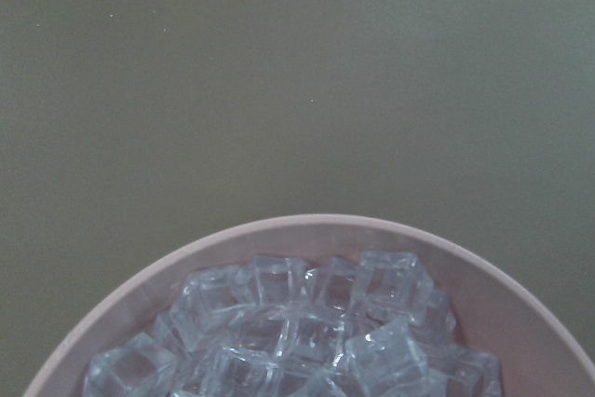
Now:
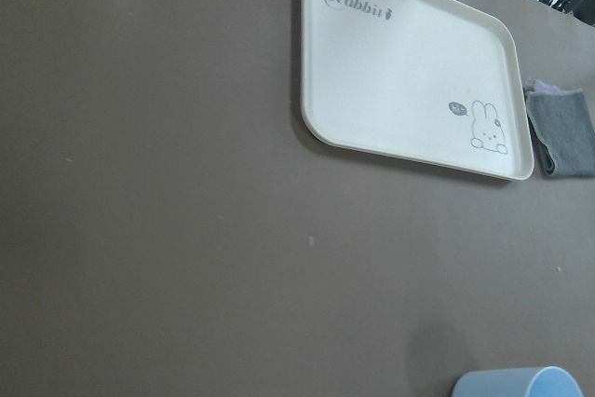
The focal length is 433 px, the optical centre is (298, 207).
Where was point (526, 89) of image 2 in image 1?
out of view
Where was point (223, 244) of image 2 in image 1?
out of view
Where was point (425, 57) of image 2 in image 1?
out of view
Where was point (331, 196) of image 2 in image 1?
out of view
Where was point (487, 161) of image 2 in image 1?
out of view
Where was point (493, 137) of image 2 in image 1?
out of view
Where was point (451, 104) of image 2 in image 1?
out of view
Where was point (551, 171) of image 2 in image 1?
out of view
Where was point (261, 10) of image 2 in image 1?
out of view
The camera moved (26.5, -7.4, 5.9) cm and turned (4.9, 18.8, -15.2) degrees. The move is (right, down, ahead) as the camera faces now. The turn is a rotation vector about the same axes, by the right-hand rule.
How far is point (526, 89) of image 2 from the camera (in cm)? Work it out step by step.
Match in image 1: out of view, so can't triangulate
Estimated depth ≈ 56.0 cm
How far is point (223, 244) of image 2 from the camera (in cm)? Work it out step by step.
Match in image 1: out of view, so can't triangulate
Estimated depth ≈ 33.3 cm
